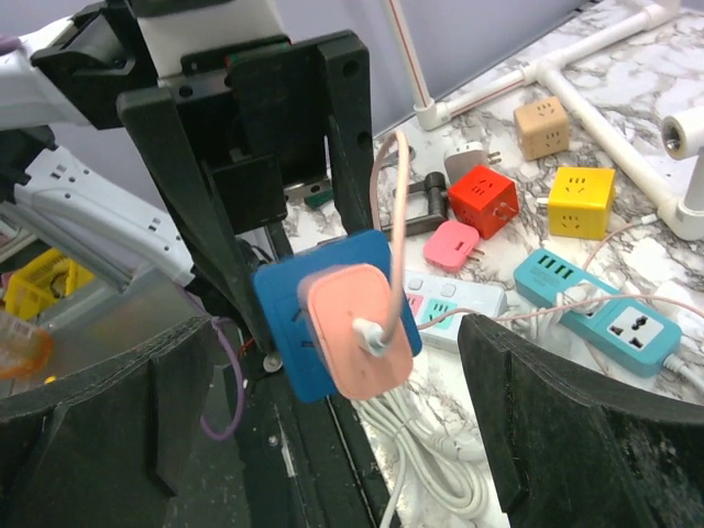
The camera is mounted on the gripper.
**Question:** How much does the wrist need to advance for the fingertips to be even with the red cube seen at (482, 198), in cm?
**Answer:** approximately 31.3 centimeters

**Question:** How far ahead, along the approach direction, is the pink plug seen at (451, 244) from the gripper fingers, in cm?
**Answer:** approximately 29.3 centimeters

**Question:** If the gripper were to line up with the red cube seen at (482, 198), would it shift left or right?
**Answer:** right

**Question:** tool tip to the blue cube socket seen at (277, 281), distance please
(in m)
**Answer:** approximately 0.039 meters

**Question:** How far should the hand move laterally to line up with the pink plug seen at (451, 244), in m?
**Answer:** 0.131 meters to the right

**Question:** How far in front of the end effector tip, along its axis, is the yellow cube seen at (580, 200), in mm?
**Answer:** approximately 269 millimeters

